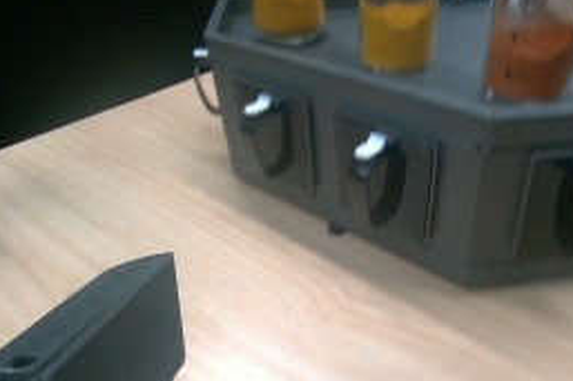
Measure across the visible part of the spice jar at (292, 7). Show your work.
True size: about 6.1 cm
Edges: (253, 7), (324, 7)
Apparent size = 324 - 253 = 71 px
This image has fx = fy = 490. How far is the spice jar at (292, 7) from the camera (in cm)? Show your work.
Depth = focal length * true size / apparent size = 490 * 6.1 / 71 = 42.1 cm
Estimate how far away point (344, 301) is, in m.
0.350
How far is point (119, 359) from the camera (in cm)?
7.3
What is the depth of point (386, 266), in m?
0.378
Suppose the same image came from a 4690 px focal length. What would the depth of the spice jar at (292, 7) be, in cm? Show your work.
Depth = focal length * true size / apparent size = 4690 * 6.1 / 71 = 402.9 cm
